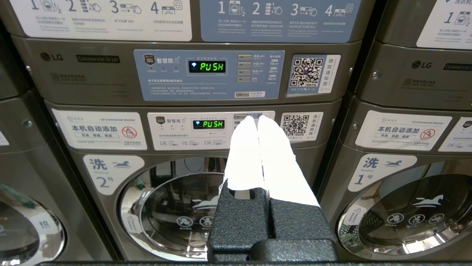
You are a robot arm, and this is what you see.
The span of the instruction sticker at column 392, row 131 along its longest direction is 19.6 centimetres.
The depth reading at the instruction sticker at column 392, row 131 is 58.1 centimetres.
